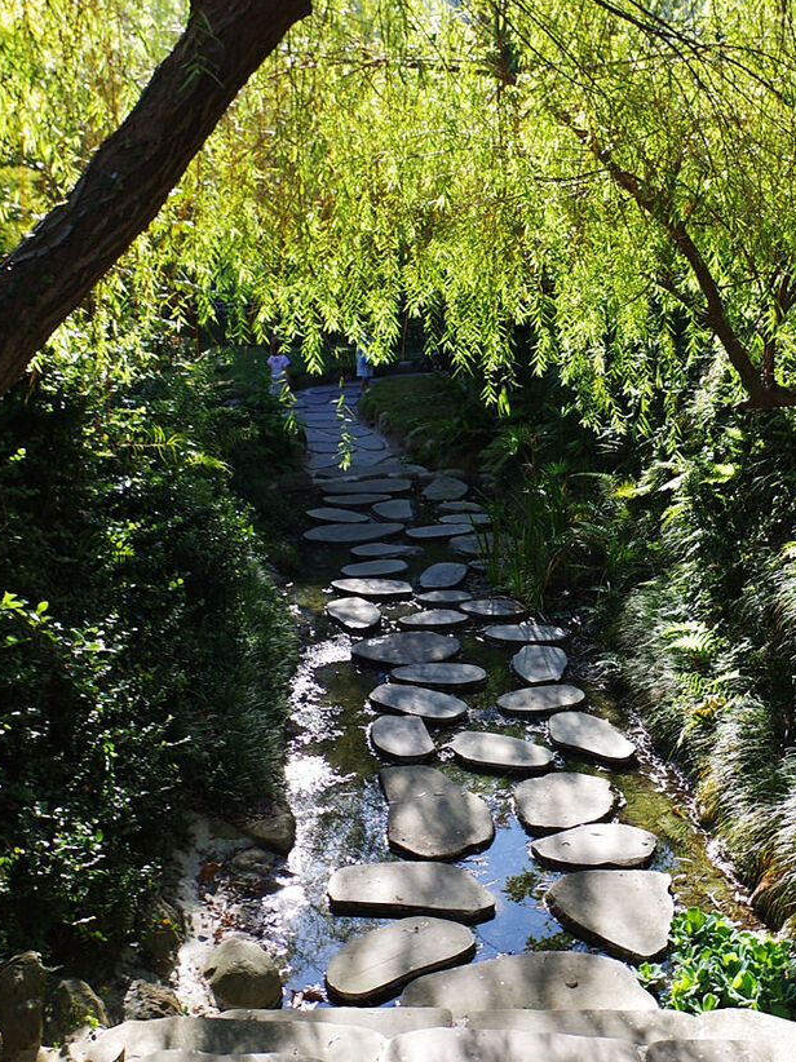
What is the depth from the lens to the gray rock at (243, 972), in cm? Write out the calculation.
Opposite edges: (203, 971), (279, 971)
True span across the view ≈ 23.5 cm
Span in pixels = 279 - 203 = 76 px
Focal length ≈ 1150 px
Depth = focal length * true span / span in pixels = 1150 * 23.5 / 76 = 355.6 cm
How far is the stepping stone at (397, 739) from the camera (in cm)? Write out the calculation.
Opposite edges: (369, 739), (432, 739)
True span across the view ≈ 29.6 cm
Span in pixels = 432 - 369 = 63 px
Depth = focal length * true span / span in pixels = 1150 * 29.6 / 63 = 540.3 cm
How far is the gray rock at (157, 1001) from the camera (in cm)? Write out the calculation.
Opposite edges: (121, 1006), (183, 1006)
True span across the view ≈ 17.9 cm
Span in pixels = 183 - 121 = 62 px
Depth = focal length * true span / span in pixels = 1150 * 17.9 / 62 = 332.0 cm
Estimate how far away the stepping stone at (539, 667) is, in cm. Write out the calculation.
Opposite edges: (511, 664), (567, 664)
True span across the view ≈ 31.6 cm
Span in pixels = 567 - 511 = 56 px
Depth = focal length * true span / span in pixels = 1150 * 31.6 / 56 = 648.9 cm
